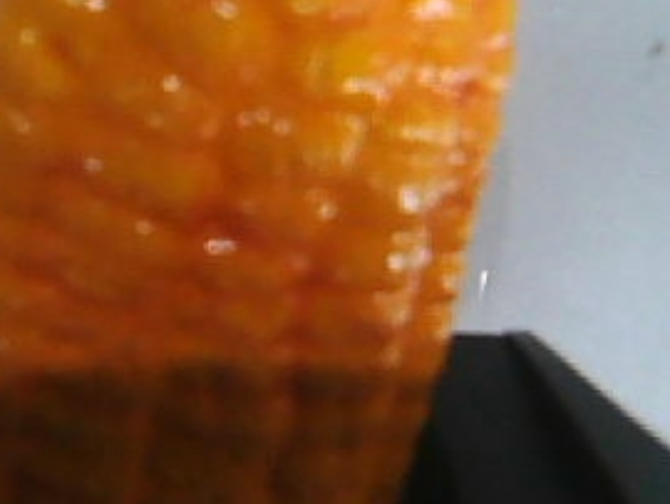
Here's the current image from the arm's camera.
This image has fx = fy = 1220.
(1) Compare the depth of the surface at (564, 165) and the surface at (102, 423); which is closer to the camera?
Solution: surface at (102, 423)
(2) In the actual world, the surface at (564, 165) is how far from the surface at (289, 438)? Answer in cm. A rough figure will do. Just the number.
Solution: 6
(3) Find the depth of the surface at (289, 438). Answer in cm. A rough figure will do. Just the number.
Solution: 9
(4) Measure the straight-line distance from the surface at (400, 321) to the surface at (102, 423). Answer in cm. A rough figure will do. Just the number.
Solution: 2
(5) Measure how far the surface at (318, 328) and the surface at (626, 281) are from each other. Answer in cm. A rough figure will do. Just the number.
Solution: 6
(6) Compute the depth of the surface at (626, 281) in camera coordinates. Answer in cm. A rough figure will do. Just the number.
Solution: 14
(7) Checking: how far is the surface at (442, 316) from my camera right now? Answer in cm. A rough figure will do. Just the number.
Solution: 10
